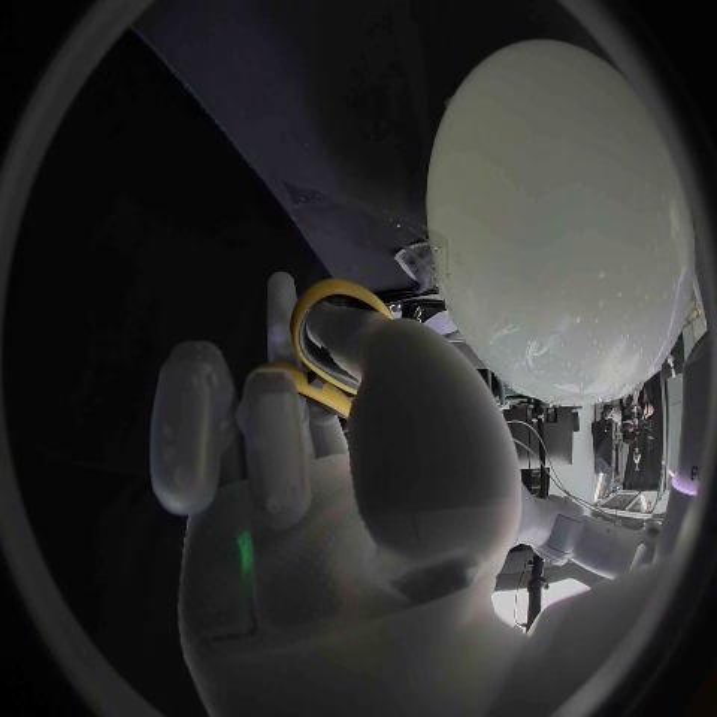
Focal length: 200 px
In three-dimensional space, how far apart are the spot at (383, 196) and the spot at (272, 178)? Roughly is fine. That's roughly 0.10m.
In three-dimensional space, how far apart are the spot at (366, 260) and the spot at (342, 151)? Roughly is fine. That's roughly 0.18m.
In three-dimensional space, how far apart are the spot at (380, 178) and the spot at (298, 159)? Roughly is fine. That's roughly 0.07m.
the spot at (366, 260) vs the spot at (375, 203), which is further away It's the spot at (366, 260).
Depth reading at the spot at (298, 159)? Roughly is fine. It's about 0.13m away.
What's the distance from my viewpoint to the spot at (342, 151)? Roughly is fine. 0.13m from the camera.
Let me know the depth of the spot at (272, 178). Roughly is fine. Roughly 0.14m.
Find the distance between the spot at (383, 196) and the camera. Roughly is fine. 0.16m.
